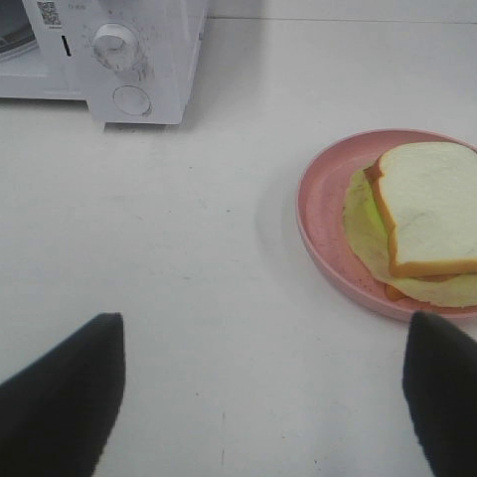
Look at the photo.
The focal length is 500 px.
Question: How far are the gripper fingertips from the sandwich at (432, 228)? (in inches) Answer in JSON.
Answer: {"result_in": 11.7}

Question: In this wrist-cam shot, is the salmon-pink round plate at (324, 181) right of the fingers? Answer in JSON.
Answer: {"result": true}

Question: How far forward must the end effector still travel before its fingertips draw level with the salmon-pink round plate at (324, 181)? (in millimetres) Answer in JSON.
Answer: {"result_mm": 352}

